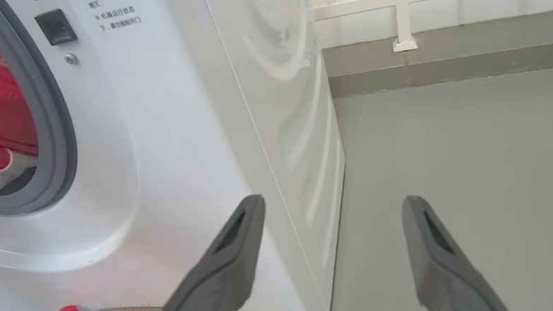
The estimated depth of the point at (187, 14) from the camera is 244 mm.
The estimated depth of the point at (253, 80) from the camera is 333 mm.
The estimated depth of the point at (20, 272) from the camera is 469 mm.
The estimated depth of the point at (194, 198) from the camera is 318 mm.
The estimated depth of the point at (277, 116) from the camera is 389 mm.
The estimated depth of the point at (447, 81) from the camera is 1008 mm.
